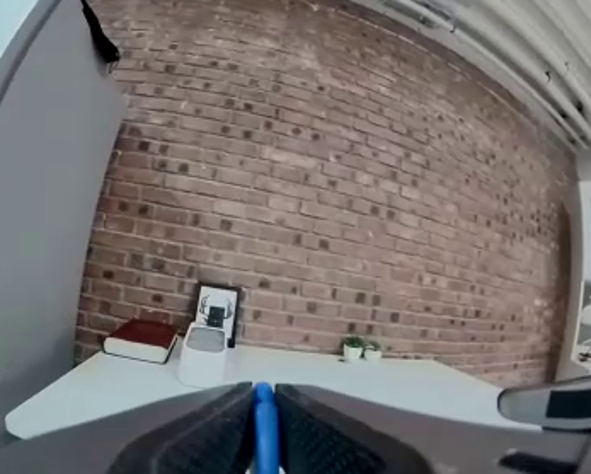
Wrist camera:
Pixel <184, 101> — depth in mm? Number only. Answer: 890
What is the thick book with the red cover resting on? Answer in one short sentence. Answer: The book is resting on a white table.
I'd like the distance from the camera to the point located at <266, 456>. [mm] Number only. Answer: 85
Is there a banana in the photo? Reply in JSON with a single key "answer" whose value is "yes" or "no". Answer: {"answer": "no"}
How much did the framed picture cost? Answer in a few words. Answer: Can't tell from the photo.
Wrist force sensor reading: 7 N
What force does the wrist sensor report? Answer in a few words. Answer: 7 N
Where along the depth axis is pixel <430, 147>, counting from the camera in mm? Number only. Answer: 1206
